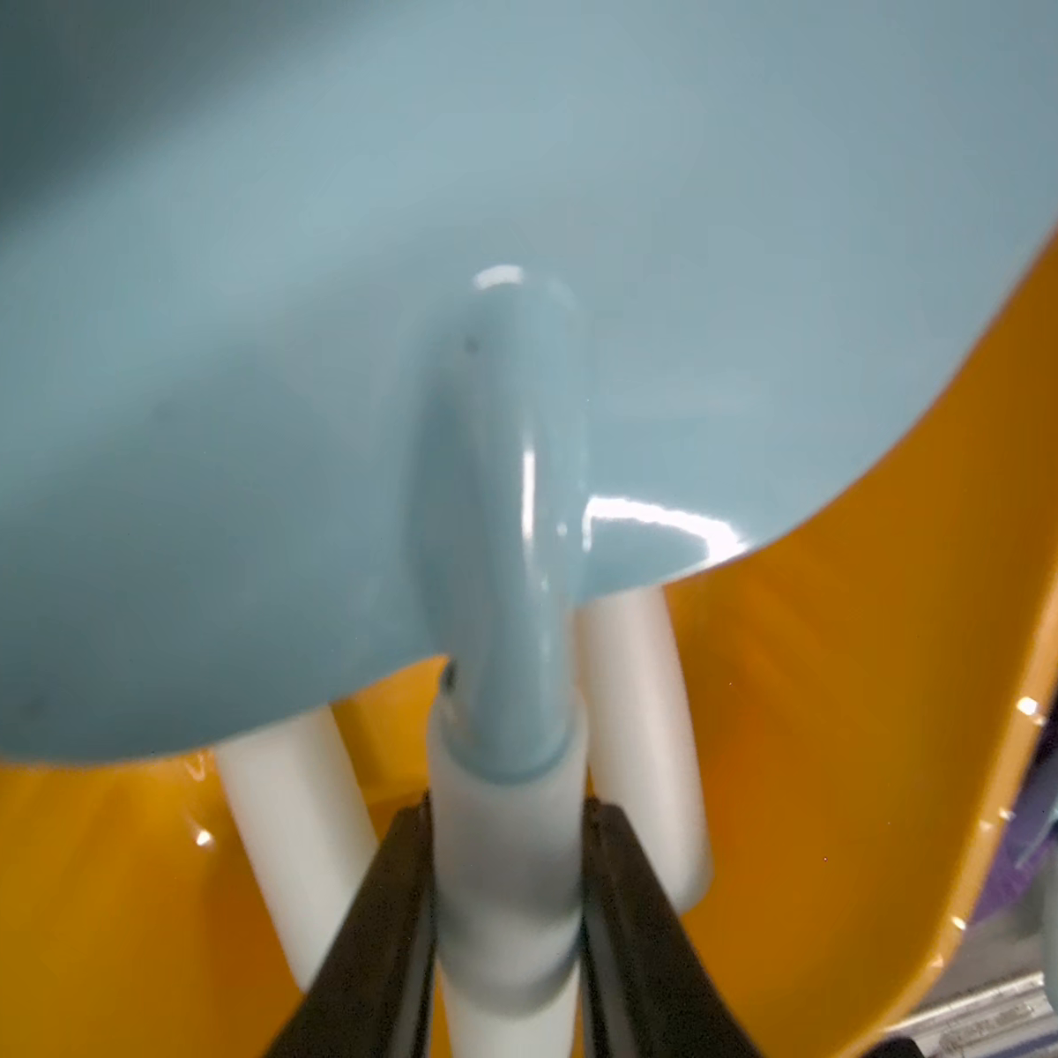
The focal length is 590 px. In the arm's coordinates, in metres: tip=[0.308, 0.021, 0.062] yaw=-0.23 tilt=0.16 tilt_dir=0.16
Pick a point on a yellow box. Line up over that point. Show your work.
Yellow box: pixel (920, 641)
Where the gripper would land: (497, 843)
Error right in the image ≈ 0.063 m
Error up in the image ≈ 0.032 m
Image right, in the arm's axes = (cos(yaw), sin(yaw)) = (cos(-0.23), sin(-0.23)) = (0.974, -0.228)
Image up, in the arm's axes = (-sin(yaw), cos(yaw)) = (0.228, 0.974)
Move = error right * image right + error up * image up = 0.063 * (0.974, -0.228) + 0.032 * (0.228, 0.974) = (0.069, 0.017) m
New position = tip + move = (0.308, 0.021) + (0.069, 0.017) = (0.377, 0.038) m
Distance to move = sqrt(0.069^2 + 0.017^2) = 0.071 m
Lined up before moving (within 0.02 m)? 0.071 >= 0.02, so no
